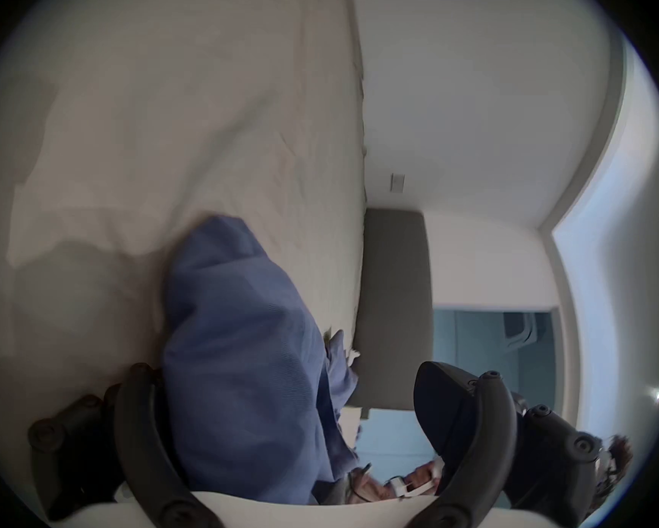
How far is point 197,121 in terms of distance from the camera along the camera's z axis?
0.092 m

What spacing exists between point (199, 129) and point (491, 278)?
72.22 inches

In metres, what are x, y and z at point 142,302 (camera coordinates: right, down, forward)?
(-0.087, 0.018, 0.075)

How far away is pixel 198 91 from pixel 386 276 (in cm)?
119.6

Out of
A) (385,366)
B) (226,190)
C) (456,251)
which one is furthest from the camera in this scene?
(456,251)

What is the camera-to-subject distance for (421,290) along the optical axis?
116.2 cm

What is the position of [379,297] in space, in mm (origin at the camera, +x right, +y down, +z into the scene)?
(276, 185, 1150)

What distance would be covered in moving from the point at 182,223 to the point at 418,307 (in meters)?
1.203

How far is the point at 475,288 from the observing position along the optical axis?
1361mm

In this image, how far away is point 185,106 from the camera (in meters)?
0.079

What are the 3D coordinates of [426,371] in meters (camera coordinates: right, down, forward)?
(0.045, 0.049, 0.085)

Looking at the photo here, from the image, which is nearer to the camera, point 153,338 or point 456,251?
point 153,338

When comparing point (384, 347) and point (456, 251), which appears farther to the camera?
point (456, 251)

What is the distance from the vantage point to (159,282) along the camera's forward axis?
0.085 m

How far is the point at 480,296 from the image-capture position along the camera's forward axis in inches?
53.37

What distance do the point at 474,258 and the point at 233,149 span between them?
169.2 centimetres

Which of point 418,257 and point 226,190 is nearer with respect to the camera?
point 226,190

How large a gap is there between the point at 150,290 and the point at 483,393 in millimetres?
145

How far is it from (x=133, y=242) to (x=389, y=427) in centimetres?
320.2

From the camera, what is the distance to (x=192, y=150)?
0.095 meters

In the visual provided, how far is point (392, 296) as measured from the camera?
1153 millimetres

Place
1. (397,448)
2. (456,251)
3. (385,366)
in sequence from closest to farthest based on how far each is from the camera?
(385,366), (456,251), (397,448)

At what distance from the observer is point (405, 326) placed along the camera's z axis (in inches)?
42.62
